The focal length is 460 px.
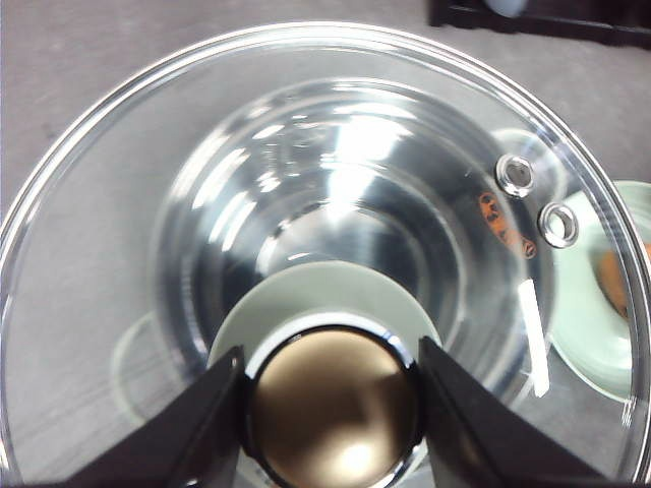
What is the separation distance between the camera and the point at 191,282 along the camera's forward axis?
0.273 m

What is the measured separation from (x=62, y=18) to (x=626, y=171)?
57.0cm

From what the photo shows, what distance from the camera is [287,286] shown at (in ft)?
0.429

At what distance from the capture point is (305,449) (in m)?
0.106

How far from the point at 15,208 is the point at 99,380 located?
0.271 m

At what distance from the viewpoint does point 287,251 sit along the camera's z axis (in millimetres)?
338

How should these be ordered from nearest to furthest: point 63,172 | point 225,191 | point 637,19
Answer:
point 63,172 < point 225,191 < point 637,19

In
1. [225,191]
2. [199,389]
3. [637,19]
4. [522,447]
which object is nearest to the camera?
[522,447]

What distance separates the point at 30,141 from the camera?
0.410m

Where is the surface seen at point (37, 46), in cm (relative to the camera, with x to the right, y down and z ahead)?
(-28.1, -18.4, 43.0)

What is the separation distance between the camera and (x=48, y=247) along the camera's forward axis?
0.399 metres

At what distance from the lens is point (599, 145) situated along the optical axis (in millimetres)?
472

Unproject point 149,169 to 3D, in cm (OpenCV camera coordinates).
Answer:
(-17.5, -6.9, 42.9)

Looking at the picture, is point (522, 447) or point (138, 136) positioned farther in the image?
point (138, 136)

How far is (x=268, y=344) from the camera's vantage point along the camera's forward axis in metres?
0.110

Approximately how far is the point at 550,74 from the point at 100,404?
52.8cm

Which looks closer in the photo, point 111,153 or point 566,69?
point 111,153

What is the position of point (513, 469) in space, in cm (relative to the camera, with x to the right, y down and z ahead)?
(2.7, 3.5, 7.2)

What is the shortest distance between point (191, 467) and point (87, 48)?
0.466 m

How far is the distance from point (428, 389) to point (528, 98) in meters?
0.119

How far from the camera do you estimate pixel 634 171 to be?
18.46 inches

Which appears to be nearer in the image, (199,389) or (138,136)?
(199,389)

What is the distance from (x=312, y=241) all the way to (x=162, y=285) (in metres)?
0.126
